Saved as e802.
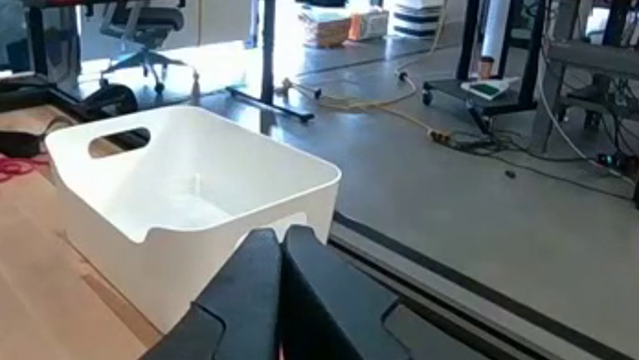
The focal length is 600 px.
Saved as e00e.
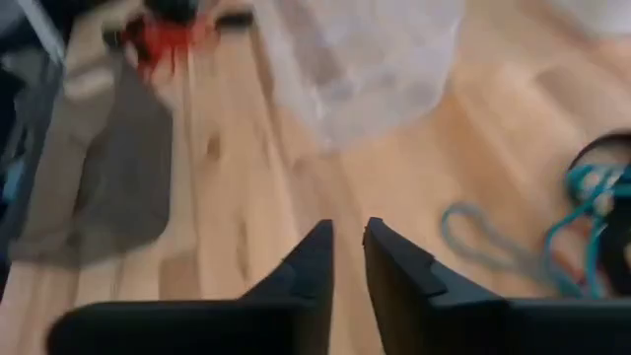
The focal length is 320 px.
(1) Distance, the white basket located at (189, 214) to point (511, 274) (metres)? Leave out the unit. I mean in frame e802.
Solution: 1.83
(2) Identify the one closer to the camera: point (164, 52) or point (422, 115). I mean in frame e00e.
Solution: point (422, 115)
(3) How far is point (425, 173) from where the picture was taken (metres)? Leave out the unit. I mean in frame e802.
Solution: 2.91
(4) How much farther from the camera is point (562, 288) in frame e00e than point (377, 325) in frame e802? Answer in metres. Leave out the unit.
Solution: 0.12
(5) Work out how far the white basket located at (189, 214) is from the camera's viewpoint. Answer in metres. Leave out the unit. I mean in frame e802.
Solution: 0.49
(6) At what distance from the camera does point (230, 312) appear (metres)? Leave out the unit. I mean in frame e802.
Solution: 0.07
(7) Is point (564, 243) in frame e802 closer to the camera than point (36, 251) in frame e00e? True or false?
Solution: False.
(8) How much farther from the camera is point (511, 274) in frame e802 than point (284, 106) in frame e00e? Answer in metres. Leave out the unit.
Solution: 1.82
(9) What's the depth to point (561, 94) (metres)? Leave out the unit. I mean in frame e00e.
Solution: 0.24
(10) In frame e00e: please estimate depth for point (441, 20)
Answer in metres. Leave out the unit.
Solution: 0.32
